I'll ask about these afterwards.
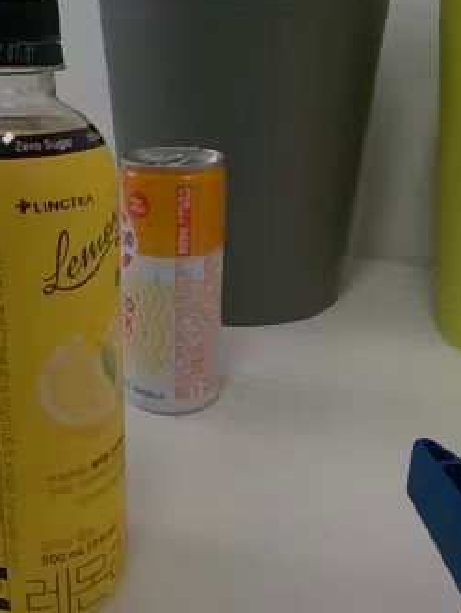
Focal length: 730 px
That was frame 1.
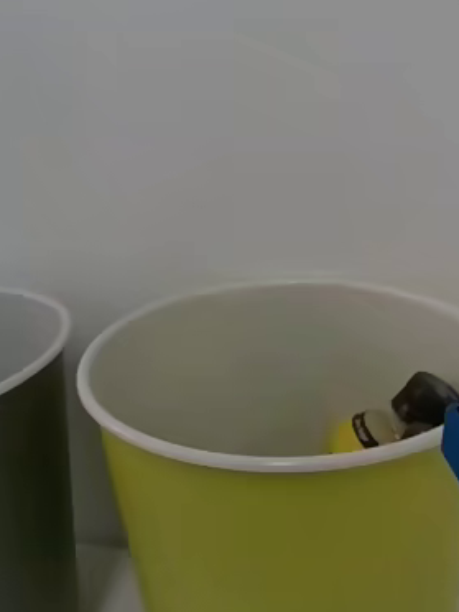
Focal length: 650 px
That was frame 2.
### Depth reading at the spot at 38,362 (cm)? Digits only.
34.0

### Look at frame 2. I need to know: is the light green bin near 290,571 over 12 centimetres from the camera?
yes

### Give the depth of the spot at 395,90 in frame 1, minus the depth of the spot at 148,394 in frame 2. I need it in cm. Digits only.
20.5

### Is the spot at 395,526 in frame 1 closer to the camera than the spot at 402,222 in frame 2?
yes

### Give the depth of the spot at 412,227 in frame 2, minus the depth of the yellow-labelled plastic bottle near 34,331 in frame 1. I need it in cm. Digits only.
19.1

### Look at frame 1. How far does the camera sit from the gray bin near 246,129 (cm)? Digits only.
44.1

